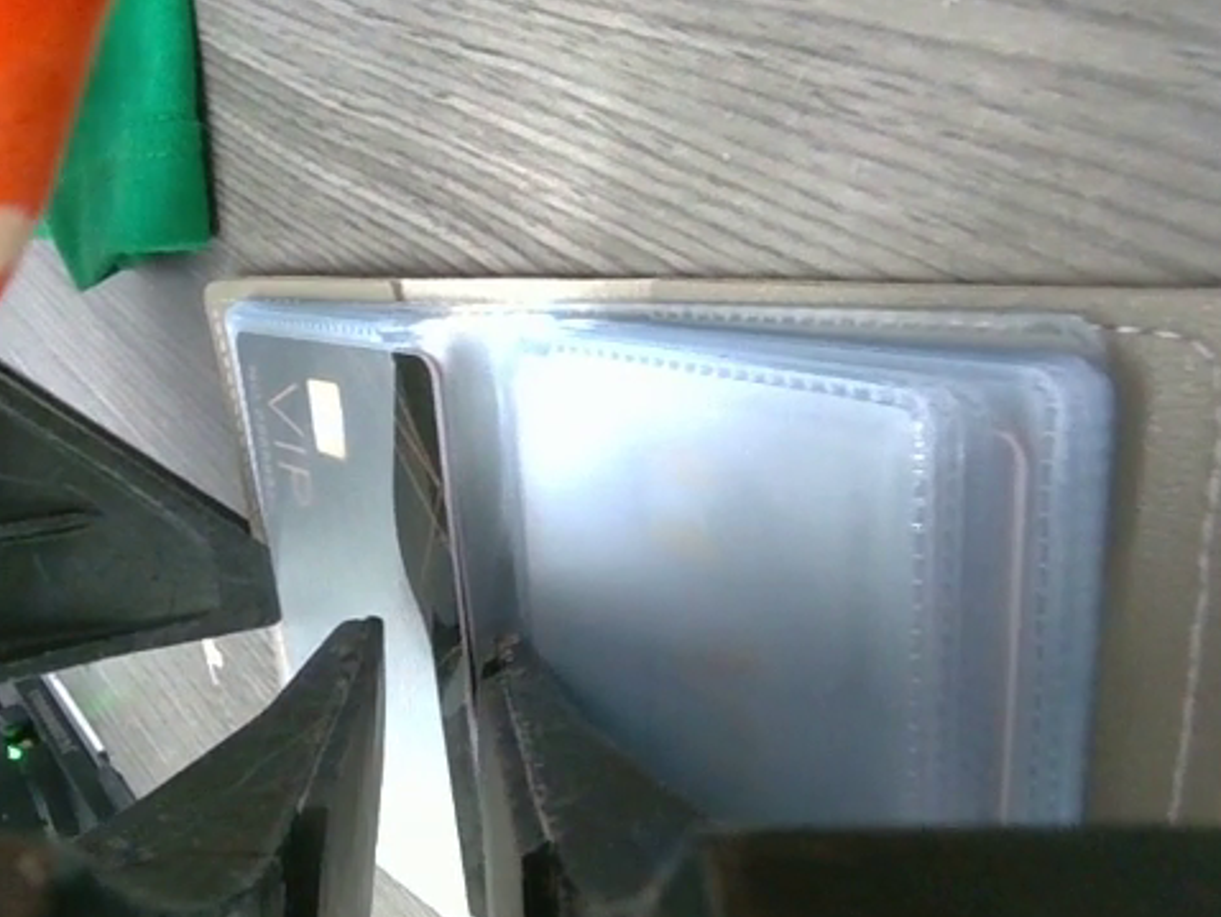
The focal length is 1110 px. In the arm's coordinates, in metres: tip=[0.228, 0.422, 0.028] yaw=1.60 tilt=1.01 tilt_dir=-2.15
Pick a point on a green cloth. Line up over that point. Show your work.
Green cloth: pixel (126, 213)
Where the gripper would land: (451, 644)
Error right in the picture ≈ -0.081 m
Error up in the picture ≈ 0.051 m
Picture right, in the arm's axes = (cos(yaw), sin(yaw)) = (cos(1.60), sin(1.60)) = (-0.029, 1.000)
Picture up, in the arm's axes = (-sin(yaw), cos(yaw)) = (-1.000, -0.029)
Move = error right × picture right + error up × picture up = -0.081 × (-0.029, 1.000) + 0.051 × (-1.000, -0.029) = (-0.049, -0.082) m
Target = tip + move = (0.228, 0.422) + (-0.049, -0.082) = (0.179, 0.340) m
Length of the move = √((-0.049)² + (-0.082)²) = 0.096 m
Lined up to begin with (within 0.02 m)? 0.096 ≥ 0.02, so no
